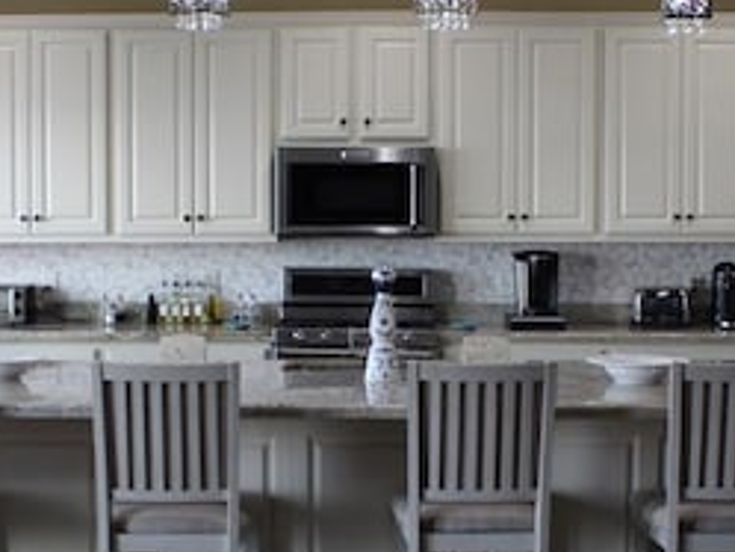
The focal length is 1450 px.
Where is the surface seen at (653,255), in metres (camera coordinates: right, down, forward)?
(1.49, -0.11, 7.53)

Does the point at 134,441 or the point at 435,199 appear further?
the point at 435,199

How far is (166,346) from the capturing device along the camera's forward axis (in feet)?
20.5

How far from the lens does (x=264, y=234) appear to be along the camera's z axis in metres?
7.22

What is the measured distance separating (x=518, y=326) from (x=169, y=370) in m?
3.39

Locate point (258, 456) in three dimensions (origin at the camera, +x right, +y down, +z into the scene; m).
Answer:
(-0.34, 0.55, 4.47)

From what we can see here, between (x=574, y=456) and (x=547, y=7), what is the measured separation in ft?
11.7

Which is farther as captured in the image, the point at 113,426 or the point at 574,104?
the point at 574,104

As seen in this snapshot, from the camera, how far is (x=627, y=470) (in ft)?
14.7

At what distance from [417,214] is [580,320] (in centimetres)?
106

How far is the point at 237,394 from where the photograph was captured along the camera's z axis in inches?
158

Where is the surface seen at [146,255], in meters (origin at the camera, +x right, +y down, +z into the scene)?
(-1.15, -0.11, 7.56)

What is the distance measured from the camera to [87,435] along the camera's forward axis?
14.8 ft

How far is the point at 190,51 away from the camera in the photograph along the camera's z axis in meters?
7.17

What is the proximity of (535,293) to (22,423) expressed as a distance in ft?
11.1

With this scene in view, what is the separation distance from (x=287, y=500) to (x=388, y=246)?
124 inches

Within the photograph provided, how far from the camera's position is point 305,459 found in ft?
14.7

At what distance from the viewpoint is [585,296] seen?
7543 mm

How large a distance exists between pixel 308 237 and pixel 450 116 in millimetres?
920

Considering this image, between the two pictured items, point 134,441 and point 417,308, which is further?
point 417,308

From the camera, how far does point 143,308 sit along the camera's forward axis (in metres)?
7.56
